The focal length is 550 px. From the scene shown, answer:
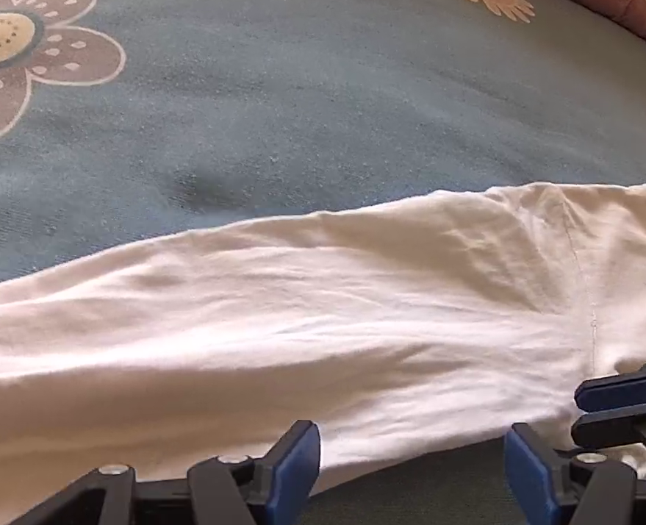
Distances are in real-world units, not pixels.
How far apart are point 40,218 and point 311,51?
0.21 metres

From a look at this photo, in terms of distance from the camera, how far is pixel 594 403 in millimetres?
215

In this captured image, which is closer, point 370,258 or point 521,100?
point 370,258

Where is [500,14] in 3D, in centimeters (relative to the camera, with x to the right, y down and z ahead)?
(17.2, -25.9, 50.1)

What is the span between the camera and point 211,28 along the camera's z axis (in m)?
0.33

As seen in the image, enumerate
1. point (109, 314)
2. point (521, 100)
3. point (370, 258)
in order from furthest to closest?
1. point (521, 100)
2. point (370, 258)
3. point (109, 314)

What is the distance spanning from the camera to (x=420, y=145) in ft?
1.04

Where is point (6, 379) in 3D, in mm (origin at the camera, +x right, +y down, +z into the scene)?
(-109, 36, 161)

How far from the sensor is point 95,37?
0.961 feet

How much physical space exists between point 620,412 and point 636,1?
704mm

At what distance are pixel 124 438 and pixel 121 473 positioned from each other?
0.274 feet

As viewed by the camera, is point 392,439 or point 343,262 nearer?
point 392,439

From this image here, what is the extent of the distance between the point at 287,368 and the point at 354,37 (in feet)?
0.87

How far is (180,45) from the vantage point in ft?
1.01

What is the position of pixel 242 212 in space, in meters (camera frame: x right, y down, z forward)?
(-0.037, -0.023, 0.249)

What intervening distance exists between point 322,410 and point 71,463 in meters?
0.10

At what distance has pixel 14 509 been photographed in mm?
146

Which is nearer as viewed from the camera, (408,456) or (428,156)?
(408,456)

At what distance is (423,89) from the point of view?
1.172ft

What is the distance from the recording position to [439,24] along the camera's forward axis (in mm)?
429

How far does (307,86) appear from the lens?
31.8 centimetres

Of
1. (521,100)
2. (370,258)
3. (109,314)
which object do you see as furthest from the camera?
(521,100)

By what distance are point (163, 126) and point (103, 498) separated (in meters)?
0.21
